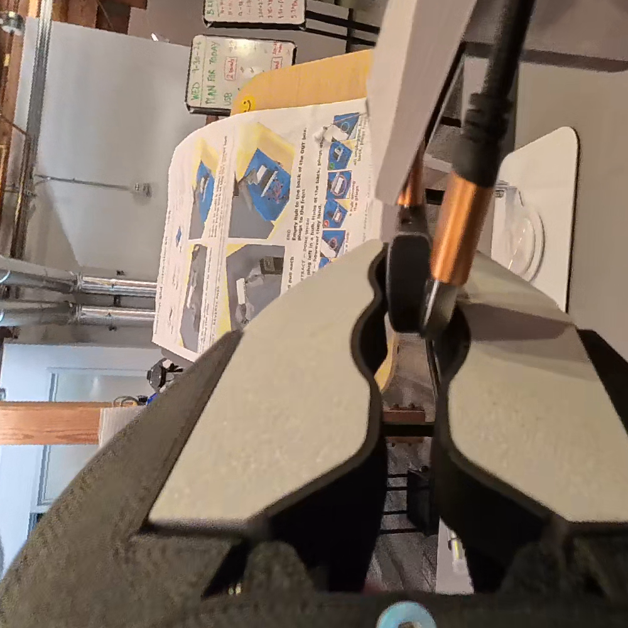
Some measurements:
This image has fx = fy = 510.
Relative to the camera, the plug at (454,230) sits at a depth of 86 millimeters.
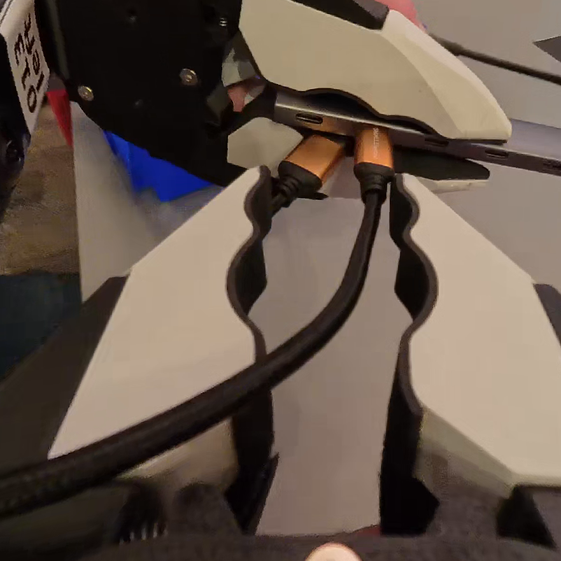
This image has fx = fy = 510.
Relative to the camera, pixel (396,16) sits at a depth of 139 millimeters.
